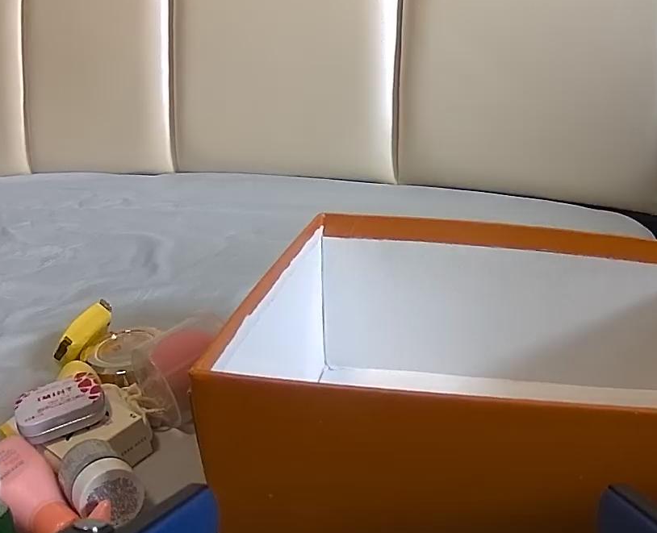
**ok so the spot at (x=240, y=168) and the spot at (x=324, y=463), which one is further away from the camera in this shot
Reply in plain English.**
Of the two, the spot at (x=240, y=168) and the spot at (x=324, y=463), the farther is the spot at (x=240, y=168).

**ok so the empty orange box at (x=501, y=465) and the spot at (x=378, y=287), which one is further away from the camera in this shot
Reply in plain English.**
Of the two, the empty orange box at (x=501, y=465) and the spot at (x=378, y=287), the farther is the spot at (x=378, y=287).

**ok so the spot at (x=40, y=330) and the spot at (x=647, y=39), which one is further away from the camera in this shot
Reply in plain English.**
Of the two, the spot at (x=40, y=330) and the spot at (x=647, y=39), the farther is the spot at (x=647, y=39).

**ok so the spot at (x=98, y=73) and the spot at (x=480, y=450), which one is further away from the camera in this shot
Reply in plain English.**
Of the two, the spot at (x=98, y=73) and the spot at (x=480, y=450), the farther is the spot at (x=98, y=73).

